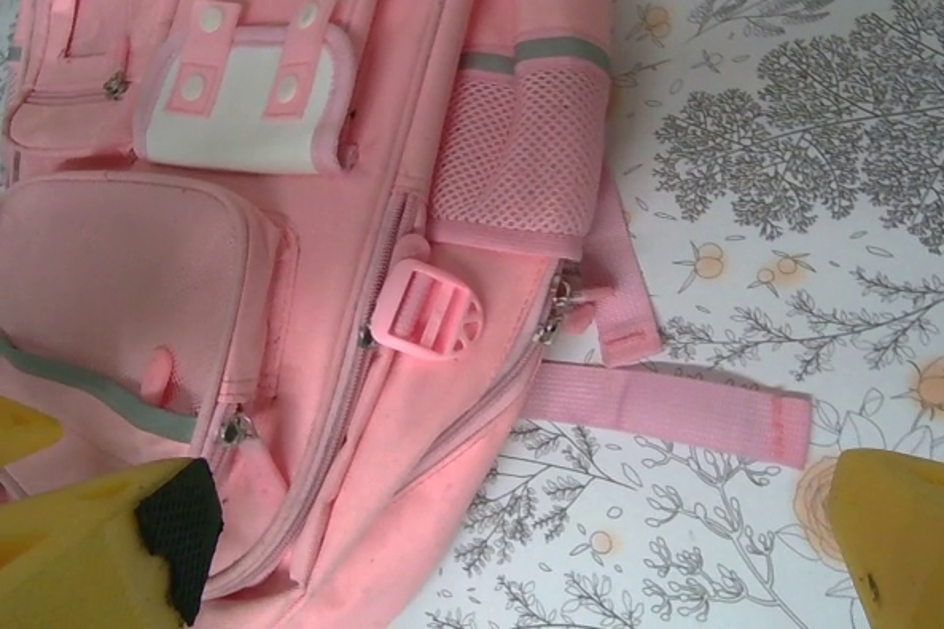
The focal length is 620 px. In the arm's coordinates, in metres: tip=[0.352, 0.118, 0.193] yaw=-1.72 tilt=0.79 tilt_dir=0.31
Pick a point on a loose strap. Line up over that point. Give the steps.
Loose strap: pixel (669, 408)
Going straight down, the gripper lands at: (695, 431)
Error right in the image ≈ -0.010 m
Error up in the image ≈ 0.010 m
Image right, in the arm's axes = (cos(yaw), sin(yaw)) = (cos(-1.72), sin(-1.72)) = (-0.149, -0.989)
Image up, in the arm's axes = (-sin(yaw), cos(yaw)) = (0.989, -0.149)
Move = error right × image right + error up × image up = -0.010 × (-0.149, -0.989) + 0.010 × (0.989, -0.149) = (0.011, 0.008) m
New position = tip + move = (0.352, 0.118) + (0.011, 0.008) = (0.363, 0.126) m
Distance to move = √(0.011² + 0.008²) = 0.014 m
Lined up to begin with (within 0.02 m)? 0.014 < 0.02, so yes
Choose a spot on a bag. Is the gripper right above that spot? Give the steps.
Bag: pixel (320, 183)
Going straight down, the gripper lands at: (695, 431)
Error right in the image ≈ -0.125 m
Error up in the image ≈ 0.099 m
Image right, in the arm's axes = (cos(yaw), sin(yaw)) = (cos(-1.72), sin(-1.72)) = (-0.149, -0.989)
Image up, in the arm's axes = (-sin(yaw), cos(yaw)) = (0.989, -0.149)
Move = error right × image right + error up × image up = -0.125 × (-0.149, -0.989) + 0.099 × (0.989, -0.149) = (0.117, 0.109) m
New position = tip + move = (0.352, 0.118) + (0.117, 0.109) = (0.469, 0.227) m
Distance to move = √(0.117² + 0.109²) = 0.160 m
Lined up (within 0.02 m)? 0.160 ≥ 0.02, so no
